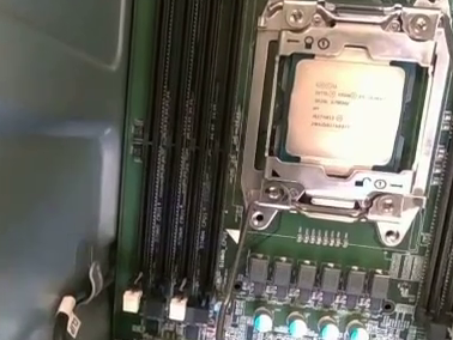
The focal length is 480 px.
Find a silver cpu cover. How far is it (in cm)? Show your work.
Position in the image: (350, 49)
Endpoints: (333, 219), (358, 7)
Apparent span = √((358 - 333)² + (219 - 7)²) = 213 px
Real span ≈ 8.2 cm
Depth = focal length × real span / apparent span = 480 × 8.2 / 213 = 18.5 cm
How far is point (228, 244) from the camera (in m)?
0.21
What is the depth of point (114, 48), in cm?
18.8
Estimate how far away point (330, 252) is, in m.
0.20
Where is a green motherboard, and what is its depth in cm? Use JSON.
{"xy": [339, 262], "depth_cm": 20.3}
